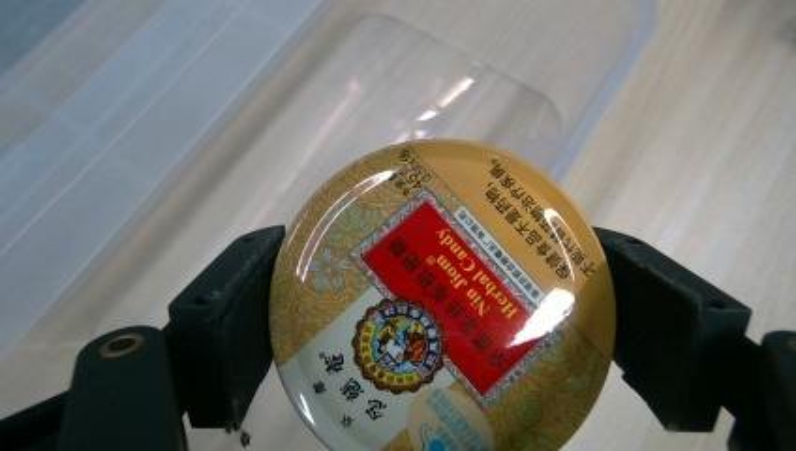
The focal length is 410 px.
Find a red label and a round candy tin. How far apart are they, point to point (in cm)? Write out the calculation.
Red label: pixel (423, 262), depth ≈ 7.9 cm
Round candy tin: pixel (443, 292), depth ≈ 7.8 cm
Difference across the image ≈ 0.7 cm
Depth difference = 7.9 − 7.8 = 0.1 cm
Total distance = √(difference across the image² + depth difference²) = √(0.7² + 0.1²) = 0.7 cm
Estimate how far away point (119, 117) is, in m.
0.289
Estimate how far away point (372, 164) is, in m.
0.082
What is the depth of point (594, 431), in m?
0.220
